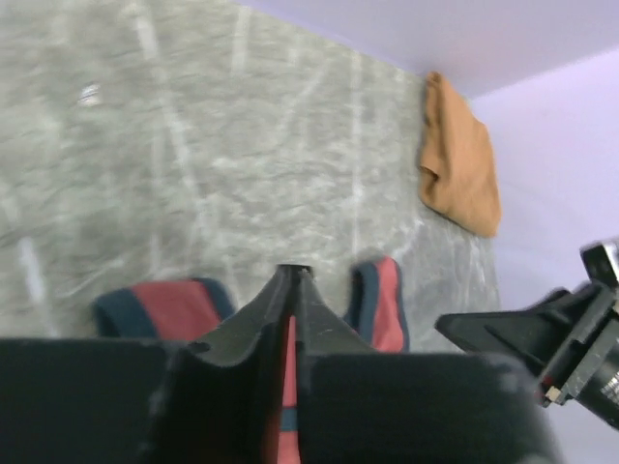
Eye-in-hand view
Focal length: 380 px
fingertip-to-cloth at (458, 188) distance = 394mm
